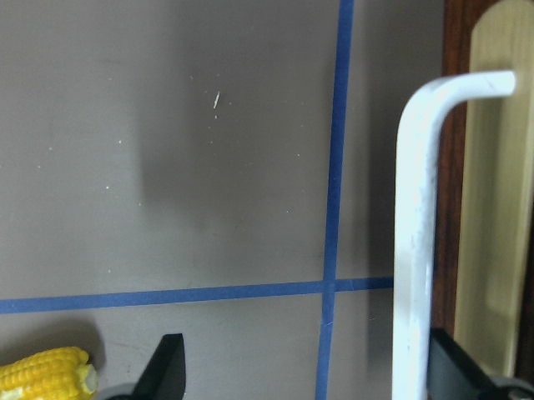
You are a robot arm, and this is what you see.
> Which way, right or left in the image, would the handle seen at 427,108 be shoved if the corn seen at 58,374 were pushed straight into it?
right
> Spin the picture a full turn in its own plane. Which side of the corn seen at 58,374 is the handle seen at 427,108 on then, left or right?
right
